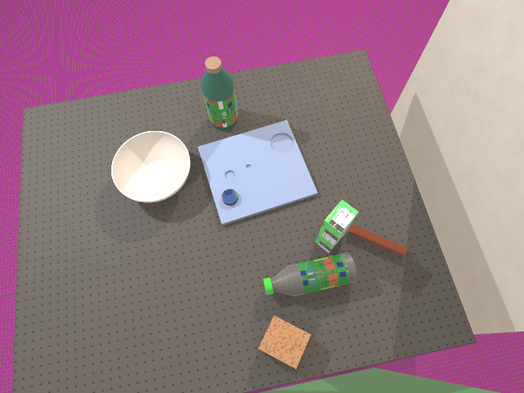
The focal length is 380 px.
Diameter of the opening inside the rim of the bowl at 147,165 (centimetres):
15.7 centimetres
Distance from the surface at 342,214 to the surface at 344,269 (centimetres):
11.8 centimetres
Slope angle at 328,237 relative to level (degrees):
90°
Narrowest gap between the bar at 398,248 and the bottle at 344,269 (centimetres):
4.8 centimetres
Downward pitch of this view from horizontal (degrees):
68°
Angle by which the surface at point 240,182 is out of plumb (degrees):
90°
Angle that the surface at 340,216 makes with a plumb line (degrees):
90°
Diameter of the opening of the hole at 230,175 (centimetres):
2.3 centimetres
